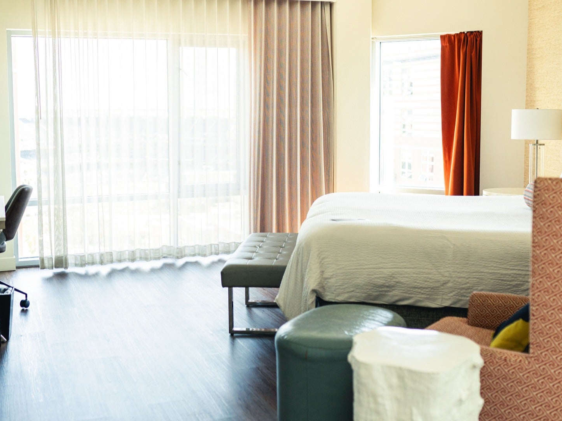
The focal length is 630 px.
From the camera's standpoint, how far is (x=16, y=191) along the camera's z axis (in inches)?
160

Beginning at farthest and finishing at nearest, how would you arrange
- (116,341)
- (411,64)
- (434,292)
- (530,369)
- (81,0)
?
(411,64) → (81,0) → (116,341) → (434,292) → (530,369)

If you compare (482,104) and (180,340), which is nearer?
(180,340)

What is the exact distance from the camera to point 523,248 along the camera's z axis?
295 centimetres

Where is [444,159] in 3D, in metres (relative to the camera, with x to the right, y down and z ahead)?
(1.55, -0.49, 5.92)

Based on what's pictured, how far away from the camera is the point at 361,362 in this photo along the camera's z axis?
1.78 m

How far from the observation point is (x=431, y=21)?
19.0 feet

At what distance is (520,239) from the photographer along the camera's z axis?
2988 mm

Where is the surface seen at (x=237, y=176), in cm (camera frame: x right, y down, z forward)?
(-40, -31, 569)

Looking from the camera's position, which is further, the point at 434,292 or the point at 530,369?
the point at 434,292

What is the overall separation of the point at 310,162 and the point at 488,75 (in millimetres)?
1815

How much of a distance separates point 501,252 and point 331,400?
128 centimetres

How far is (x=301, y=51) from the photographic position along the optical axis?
18.5ft

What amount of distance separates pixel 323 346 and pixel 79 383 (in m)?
1.45

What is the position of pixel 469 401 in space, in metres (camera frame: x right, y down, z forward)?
(0.54, 0.55, 1.81)

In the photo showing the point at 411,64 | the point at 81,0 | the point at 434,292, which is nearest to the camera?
the point at 434,292

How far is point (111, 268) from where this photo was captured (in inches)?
209

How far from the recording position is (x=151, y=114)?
540 cm

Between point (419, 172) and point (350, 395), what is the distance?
433 centimetres

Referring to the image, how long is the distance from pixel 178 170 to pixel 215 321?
77.5 inches

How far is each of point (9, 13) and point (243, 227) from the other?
2.61 m

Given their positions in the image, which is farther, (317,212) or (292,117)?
(292,117)

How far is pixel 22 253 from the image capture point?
5453 mm
